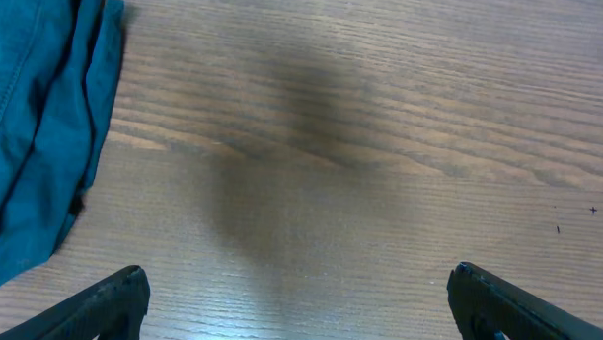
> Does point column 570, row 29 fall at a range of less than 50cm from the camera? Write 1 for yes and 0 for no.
1
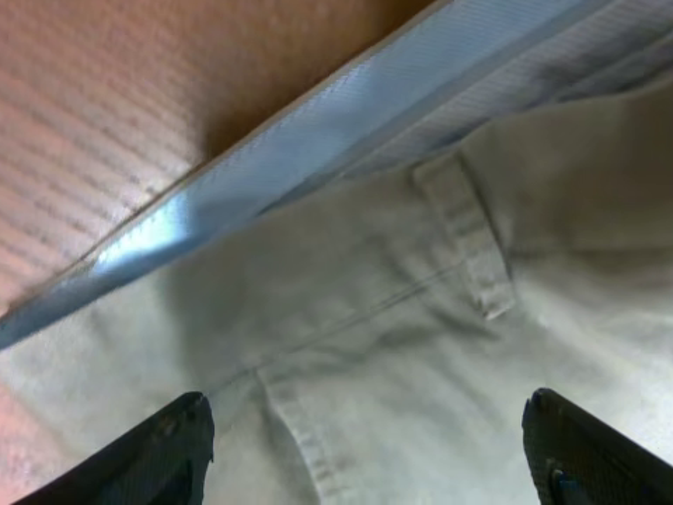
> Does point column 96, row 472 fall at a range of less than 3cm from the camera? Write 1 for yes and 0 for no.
0
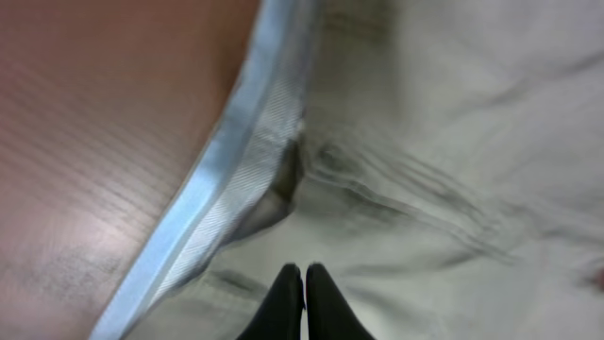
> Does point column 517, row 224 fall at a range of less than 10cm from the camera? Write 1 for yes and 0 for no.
0
